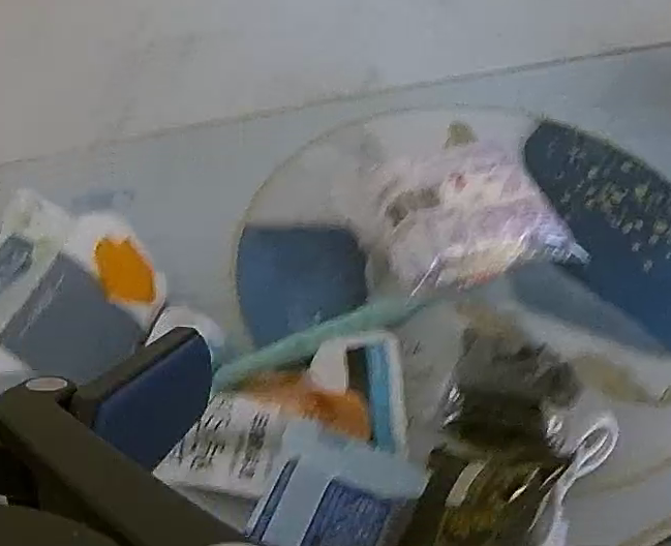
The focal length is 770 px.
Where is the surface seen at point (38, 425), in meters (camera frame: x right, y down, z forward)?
(-0.037, 0.019, 0.089)

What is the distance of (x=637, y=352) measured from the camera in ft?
1.06

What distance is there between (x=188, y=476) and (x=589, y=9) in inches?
17.68

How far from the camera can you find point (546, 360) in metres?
0.29

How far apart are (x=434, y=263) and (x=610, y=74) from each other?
245mm

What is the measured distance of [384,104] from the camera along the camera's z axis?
0.44 metres

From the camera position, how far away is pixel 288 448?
26.1 centimetres

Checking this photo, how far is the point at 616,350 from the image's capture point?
0.33 meters

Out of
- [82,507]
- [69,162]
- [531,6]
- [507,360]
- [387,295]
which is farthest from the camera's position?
[531,6]

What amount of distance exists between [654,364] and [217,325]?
0.19 m

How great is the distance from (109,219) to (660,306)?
250 mm

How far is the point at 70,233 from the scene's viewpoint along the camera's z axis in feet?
0.97

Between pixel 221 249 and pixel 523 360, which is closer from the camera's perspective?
pixel 523 360

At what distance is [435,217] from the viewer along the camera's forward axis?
326mm

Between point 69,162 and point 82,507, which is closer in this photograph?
point 82,507

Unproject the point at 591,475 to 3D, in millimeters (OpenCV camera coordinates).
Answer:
(96, 81, 284)

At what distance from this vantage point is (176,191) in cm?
38.7

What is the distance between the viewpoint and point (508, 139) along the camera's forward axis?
0.42m

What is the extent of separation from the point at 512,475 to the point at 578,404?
0.07 metres

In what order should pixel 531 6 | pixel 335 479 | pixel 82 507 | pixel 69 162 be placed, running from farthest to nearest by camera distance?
pixel 531 6 → pixel 69 162 → pixel 335 479 → pixel 82 507

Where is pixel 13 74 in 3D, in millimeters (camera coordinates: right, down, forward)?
(-207, -116, 450)

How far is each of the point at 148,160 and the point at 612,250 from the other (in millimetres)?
244

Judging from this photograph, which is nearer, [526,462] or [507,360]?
[526,462]
